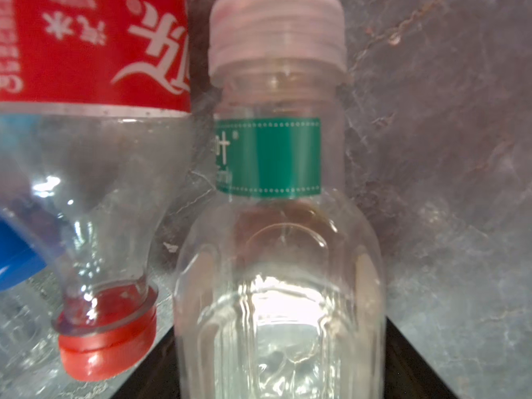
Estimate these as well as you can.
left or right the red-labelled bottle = left
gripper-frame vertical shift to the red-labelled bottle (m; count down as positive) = -0.088
